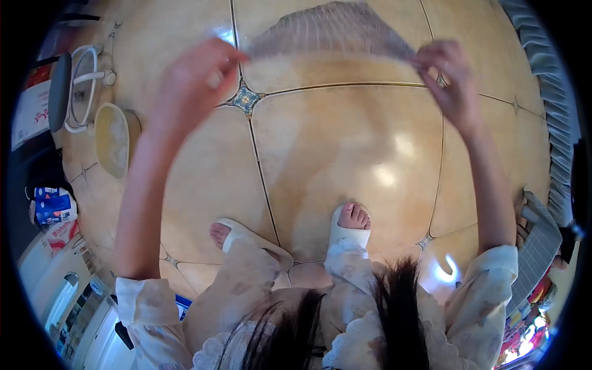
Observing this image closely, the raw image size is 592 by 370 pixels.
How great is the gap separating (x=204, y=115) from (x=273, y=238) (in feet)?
1.43

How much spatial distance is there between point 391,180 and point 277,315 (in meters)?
0.43

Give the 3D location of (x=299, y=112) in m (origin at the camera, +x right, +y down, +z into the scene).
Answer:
(0.007, -0.165, 0.401)

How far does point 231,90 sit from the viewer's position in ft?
1.27

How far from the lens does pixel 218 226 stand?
503 mm

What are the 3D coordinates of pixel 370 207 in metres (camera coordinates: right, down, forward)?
(0.205, 0.058, 0.495)

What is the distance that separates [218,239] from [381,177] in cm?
49.0

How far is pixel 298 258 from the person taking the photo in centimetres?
57.5

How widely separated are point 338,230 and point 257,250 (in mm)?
220

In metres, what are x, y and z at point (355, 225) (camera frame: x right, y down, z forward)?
(0.156, 0.101, 0.470)

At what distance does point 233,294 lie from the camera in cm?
27.0

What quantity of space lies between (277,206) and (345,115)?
0.29 meters

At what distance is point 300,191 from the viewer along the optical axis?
48.8 centimetres

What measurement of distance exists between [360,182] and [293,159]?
0.18m

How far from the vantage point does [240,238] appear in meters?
0.47

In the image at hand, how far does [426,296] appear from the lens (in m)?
0.17

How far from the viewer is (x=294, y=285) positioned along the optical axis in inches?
25.02

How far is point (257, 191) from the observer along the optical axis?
1.629ft
